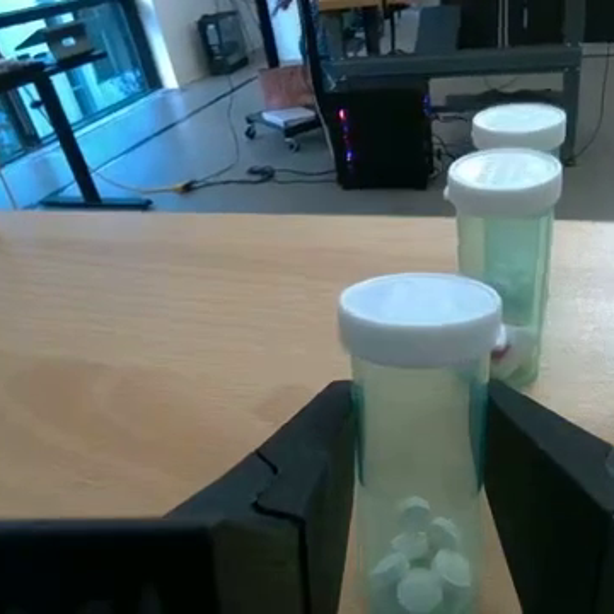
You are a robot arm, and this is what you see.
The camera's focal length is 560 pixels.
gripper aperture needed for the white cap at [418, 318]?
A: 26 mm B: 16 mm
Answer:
A
